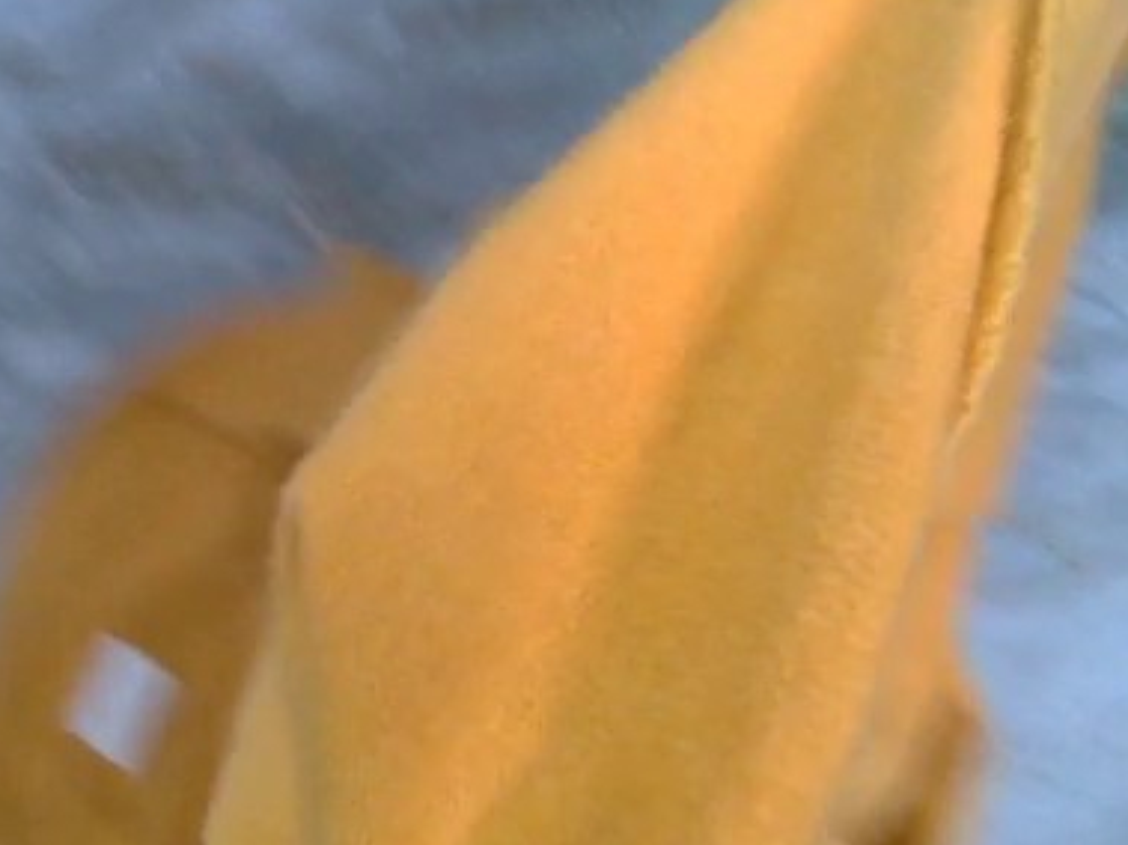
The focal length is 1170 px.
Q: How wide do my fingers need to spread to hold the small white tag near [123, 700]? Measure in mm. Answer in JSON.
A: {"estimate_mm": 31}
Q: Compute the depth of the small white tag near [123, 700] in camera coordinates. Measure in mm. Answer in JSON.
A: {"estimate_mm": 375}
